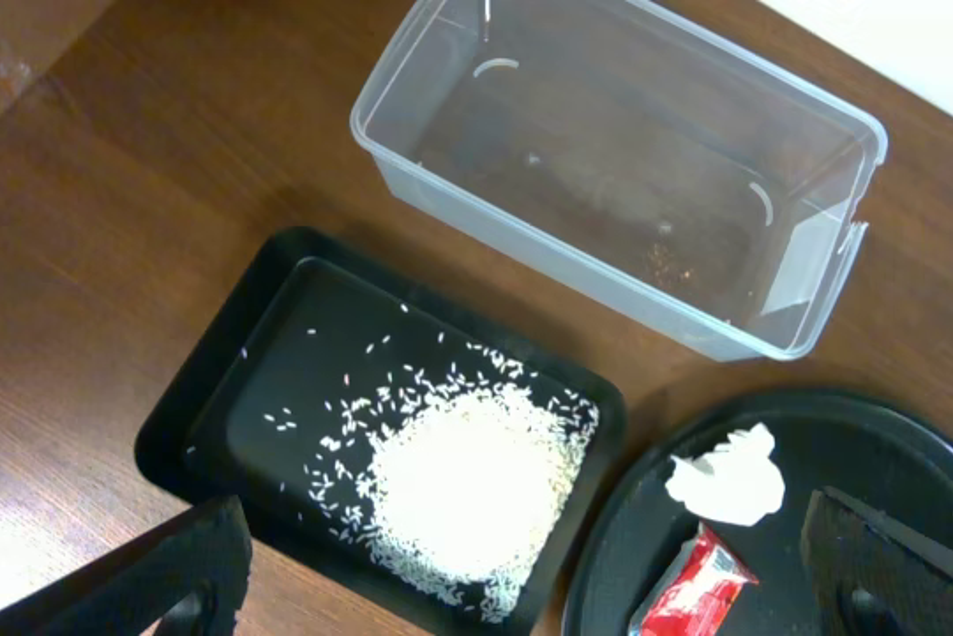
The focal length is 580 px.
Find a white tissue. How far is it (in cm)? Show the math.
Pixel: (727, 483)
Endpoints: (683, 502), (775, 466)
Size in pixels = √((775 - 683)² + (502 - 466)²) = 99 px
Real size ≈ 6.5 cm
Depth = focal length · real size / size in pixels = 580 · 6.5 / 99 = 38.1 cm
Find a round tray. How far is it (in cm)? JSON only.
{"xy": [856, 447], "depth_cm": 43.2}
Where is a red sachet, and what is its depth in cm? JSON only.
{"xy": [683, 608], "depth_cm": 38.3}
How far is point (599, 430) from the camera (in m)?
0.41
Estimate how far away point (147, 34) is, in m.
0.45
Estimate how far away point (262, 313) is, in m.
0.41
